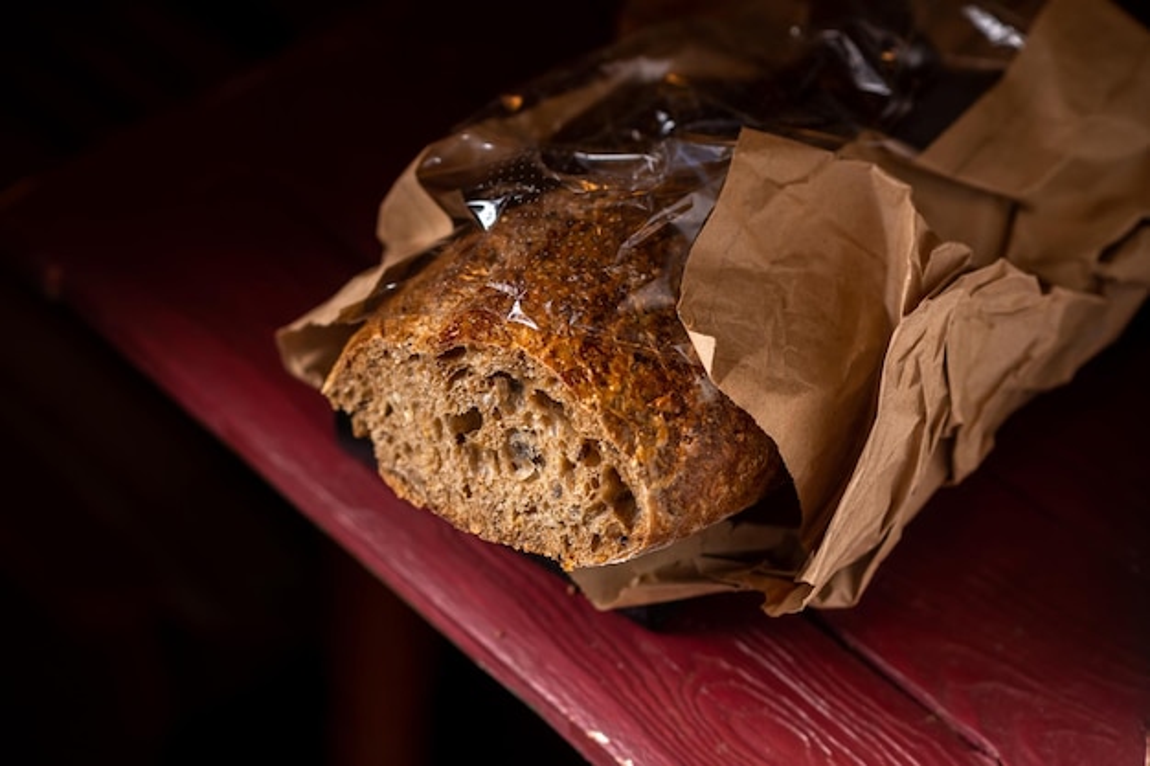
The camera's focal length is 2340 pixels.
In reality, the crusty bread seen at 552,388 is 110 mm wide.
The crusty bread seen at 552,388 appears at a camera distance of 584 mm.
